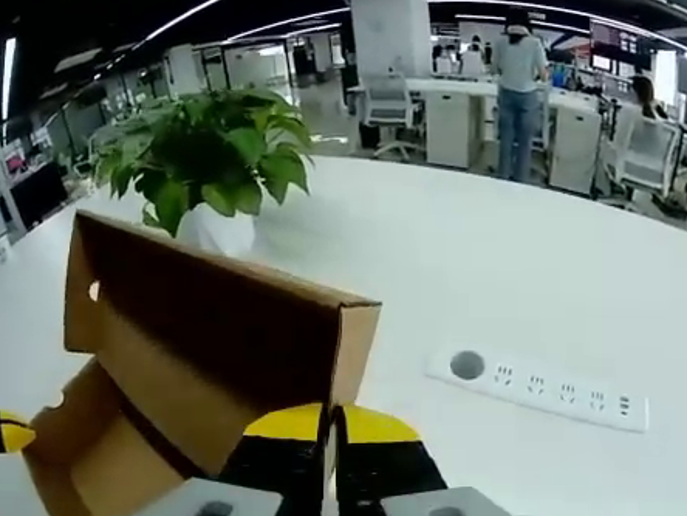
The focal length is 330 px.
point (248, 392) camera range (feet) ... 0.6
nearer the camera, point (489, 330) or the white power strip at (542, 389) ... white power strip at (542, 389)
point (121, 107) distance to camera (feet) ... 15.2
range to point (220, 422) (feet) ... 0.6
